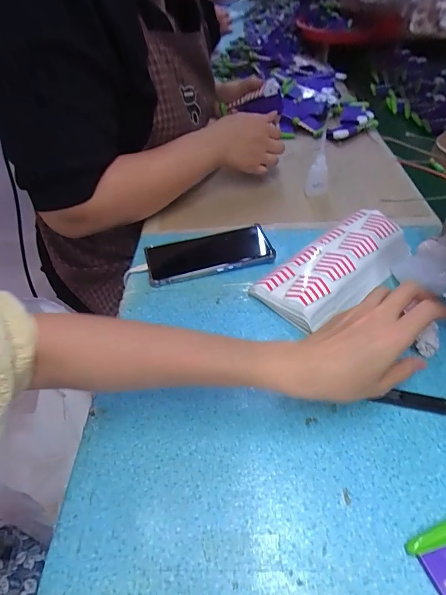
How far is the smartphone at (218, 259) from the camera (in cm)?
51.3
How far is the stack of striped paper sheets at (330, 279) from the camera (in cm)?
46.4
